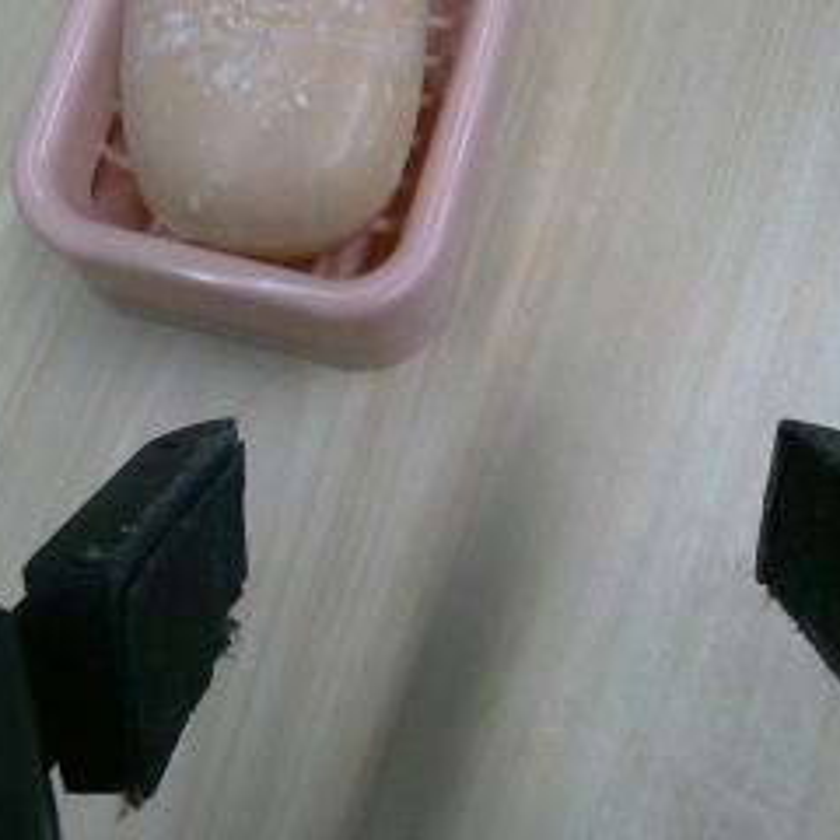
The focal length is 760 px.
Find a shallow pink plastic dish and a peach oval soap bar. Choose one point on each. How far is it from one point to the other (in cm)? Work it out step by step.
Shallow pink plastic dish: pixel (348, 306), depth ≈ 13.8 cm
Peach oval soap bar: pixel (271, 82), depth ≈ 13.2 cm
Difference across the image ≈ 4.1 cm
Depth difference = 13.8 − 13.2 = 0.6 cm
Distance = √(difference across the image² + depth difference²) = √(4.1² + 0.6²) = 4.1 cm
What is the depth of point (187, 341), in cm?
17.0
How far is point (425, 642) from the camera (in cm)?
15.9
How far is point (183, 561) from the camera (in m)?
0.078
